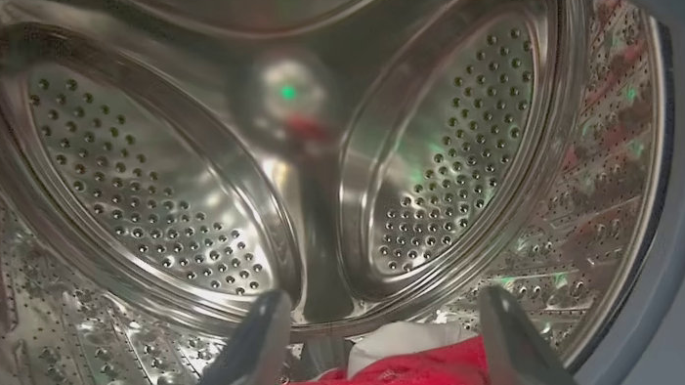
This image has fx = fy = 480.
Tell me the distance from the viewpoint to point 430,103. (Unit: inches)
17.7
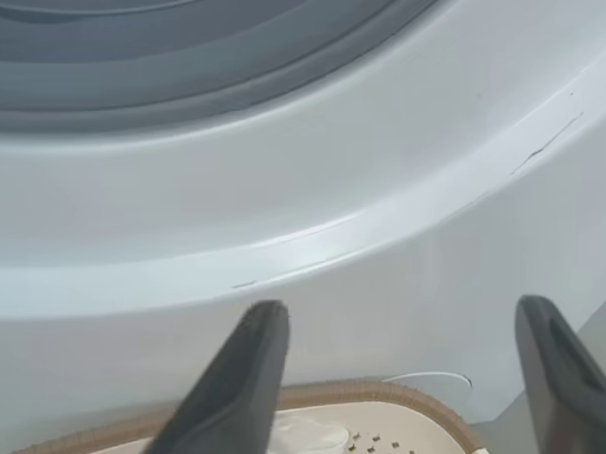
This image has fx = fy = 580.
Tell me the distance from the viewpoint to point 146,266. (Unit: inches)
10.7
